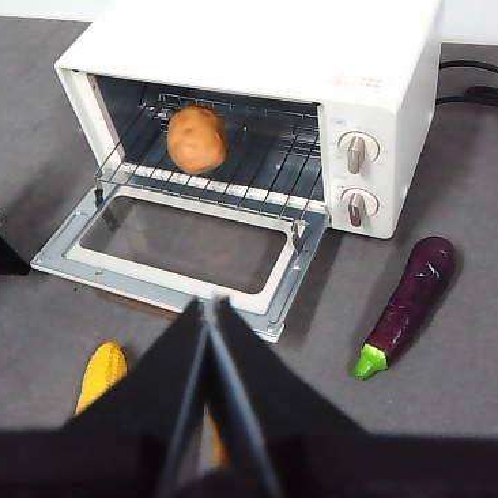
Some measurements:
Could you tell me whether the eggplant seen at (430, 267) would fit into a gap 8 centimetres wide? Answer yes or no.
yes

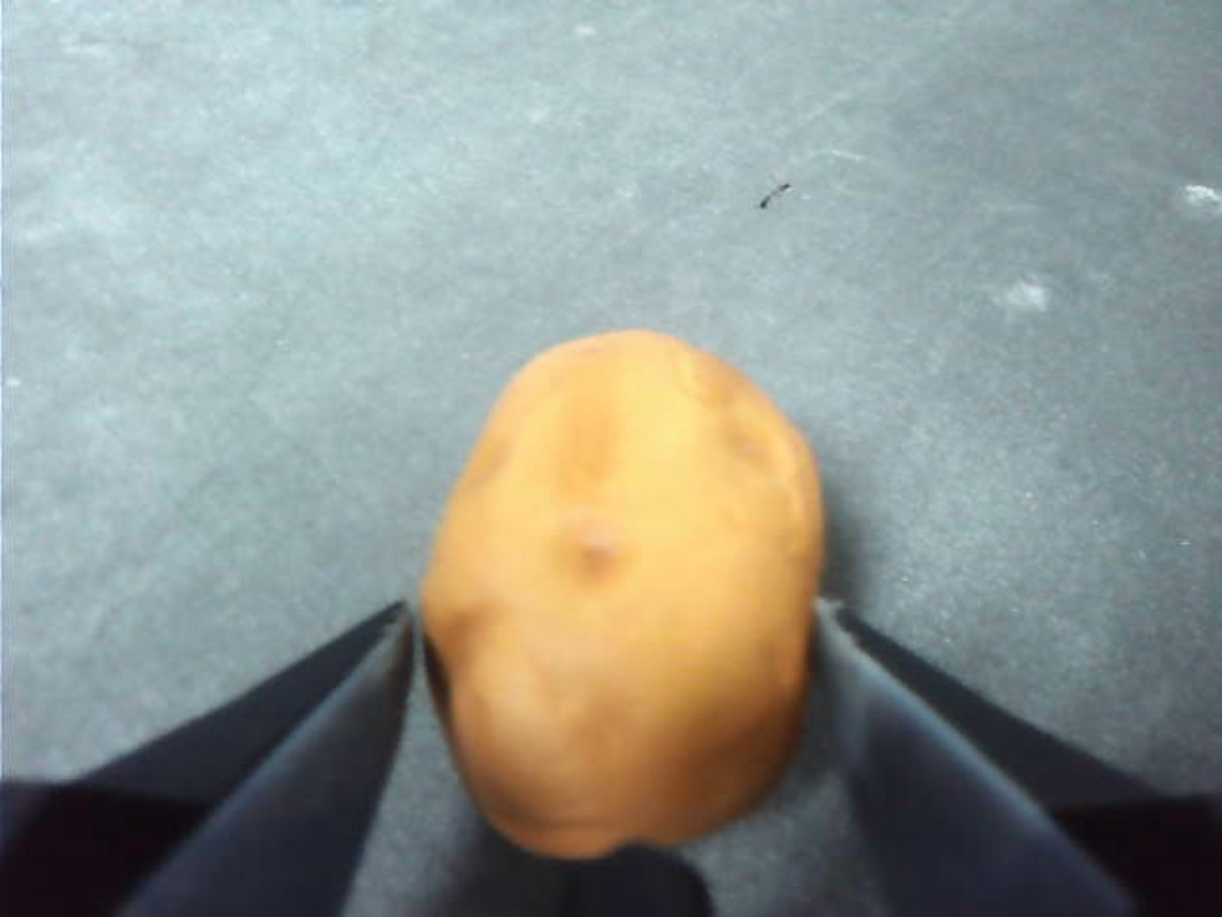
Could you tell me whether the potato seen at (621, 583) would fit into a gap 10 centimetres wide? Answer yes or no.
yes

